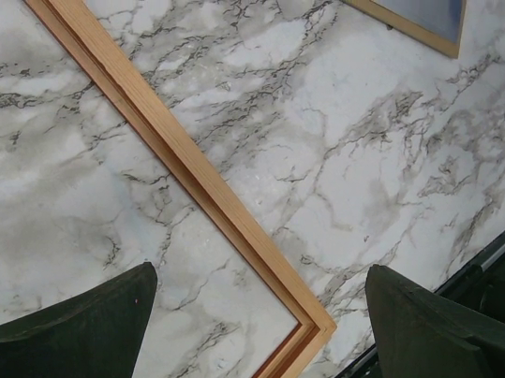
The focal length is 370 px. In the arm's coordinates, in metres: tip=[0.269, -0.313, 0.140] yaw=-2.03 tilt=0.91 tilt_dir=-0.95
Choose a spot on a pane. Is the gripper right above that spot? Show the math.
Pane: pixel (79, 205)
Going straight down, the gripper lands at: (176, 240)
Gap right in the image ≈ -0.059 m
Gap up in the image ≈ 0.025 m
Image right, in the arm's axes = (cos(yaw), sin(yaw)) = (cos(-2.03), sin(-2.03)) = (-0.443, -0.896)
Image up, in the arm's axes = (-sin(yaw), cos(yaw)) = (0.896, -0.443)
Move = gap right × image right + gap up × image up = -0.059 × (-0.443, -0.896) + 0.025 × (0.896, -0.443) = (0.049, 0.042) m
Goal = tip + move = (0.269, -0.313) + (0.049, 0.042) = (0.318, -0.271) m
Distance to move = √(0.049² + 0.042²) = 0.065 m
Lined up (within 0.02 m)? 0.065 ≥ 0.02, so no
